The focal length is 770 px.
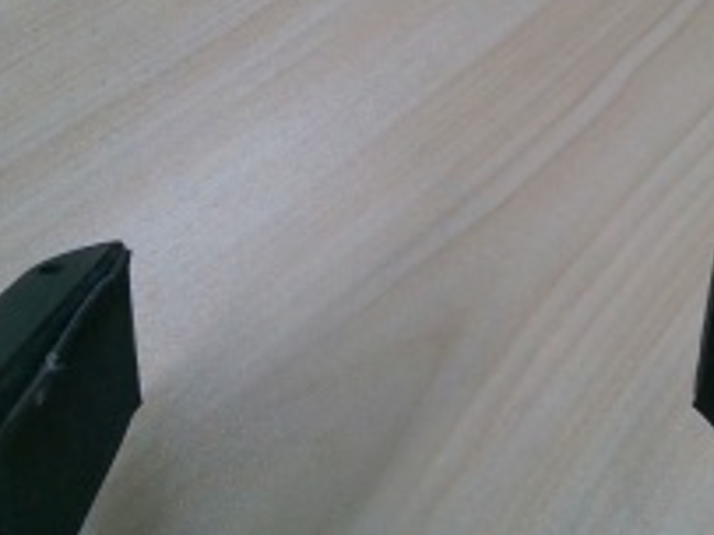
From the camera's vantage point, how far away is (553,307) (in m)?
0.152

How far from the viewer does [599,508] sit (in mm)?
139

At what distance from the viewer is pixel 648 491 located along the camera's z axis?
0.142 metres

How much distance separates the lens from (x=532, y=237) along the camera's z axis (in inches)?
6.18

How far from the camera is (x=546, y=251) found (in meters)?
0.156

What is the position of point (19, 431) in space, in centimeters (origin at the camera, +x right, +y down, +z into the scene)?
(-3.0, 1.4, 6.8)

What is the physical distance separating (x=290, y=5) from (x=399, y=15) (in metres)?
0.025

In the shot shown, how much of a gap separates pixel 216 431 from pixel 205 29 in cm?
8.2

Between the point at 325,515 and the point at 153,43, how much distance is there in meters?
0.097

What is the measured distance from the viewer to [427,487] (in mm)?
133

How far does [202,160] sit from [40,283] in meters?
0.066

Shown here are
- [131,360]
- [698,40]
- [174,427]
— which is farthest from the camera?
[698,40]

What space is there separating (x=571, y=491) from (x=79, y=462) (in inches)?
3.59

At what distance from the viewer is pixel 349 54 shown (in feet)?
0.534

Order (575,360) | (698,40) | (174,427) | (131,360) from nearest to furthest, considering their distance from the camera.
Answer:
1. (131,360)
2. (174,427)
3. (575,360)
4. (698,40)

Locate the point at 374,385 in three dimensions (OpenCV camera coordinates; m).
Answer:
(0.003, 0.021, 0.138)

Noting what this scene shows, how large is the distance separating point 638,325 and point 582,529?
0.042 metres

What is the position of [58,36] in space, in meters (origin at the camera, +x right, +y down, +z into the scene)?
(-0.059, -0.046, 0.148)

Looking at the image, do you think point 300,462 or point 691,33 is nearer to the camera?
point 300,462

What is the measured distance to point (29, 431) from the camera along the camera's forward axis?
0.228 feet

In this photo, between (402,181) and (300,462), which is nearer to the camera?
(300,462)

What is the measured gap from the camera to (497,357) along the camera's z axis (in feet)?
0.476

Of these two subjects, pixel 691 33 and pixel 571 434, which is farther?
pixel 691 33
